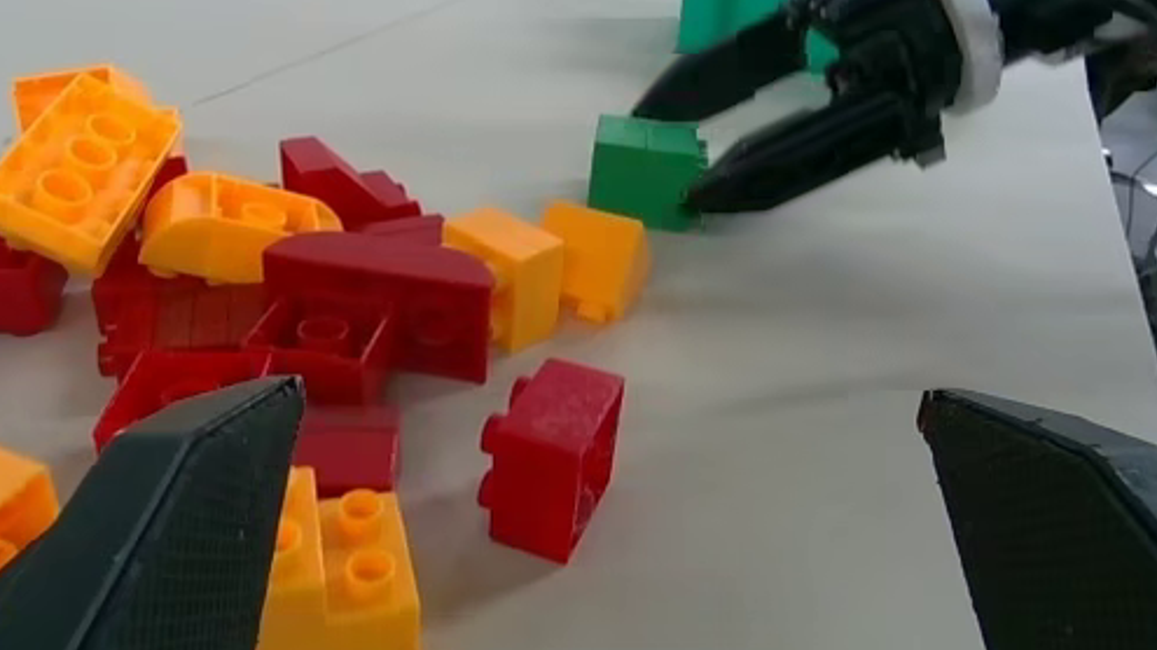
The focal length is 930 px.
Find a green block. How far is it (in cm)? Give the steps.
Pixel: (646, 164)
Opposite edges: (591, 167), (696, 179)
Apparent span = sqrt((696 - 591)^2 + (179 - 167)^2) = 106 px
Real span: about 3.7 cm
Depth = focal length * real span / apparent span = 930 * 3.7 / 106 = 32.5 cm
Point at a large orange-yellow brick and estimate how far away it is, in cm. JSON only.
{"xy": [340, 627], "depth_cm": 15.8}
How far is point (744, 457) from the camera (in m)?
0.23
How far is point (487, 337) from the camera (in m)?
0.24
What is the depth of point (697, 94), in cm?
36.8
